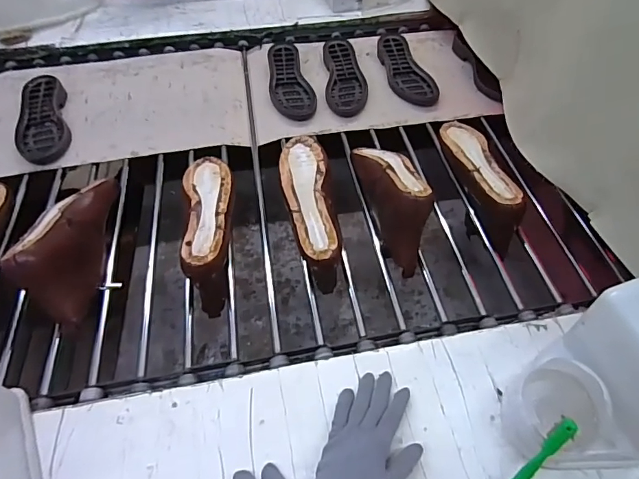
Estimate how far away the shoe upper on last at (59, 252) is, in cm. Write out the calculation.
Edge pixels: (114, 178), (18, 288)
Physical size ≈ 21.4 cm
Size in pixels = √((114 - 18)² + (288 - 178)²) = 146 px
Focal length ≈ 440 px
Depth = focal length · physical size / size in pixels = 440 · 21.4 / 146 = 64.5 cm
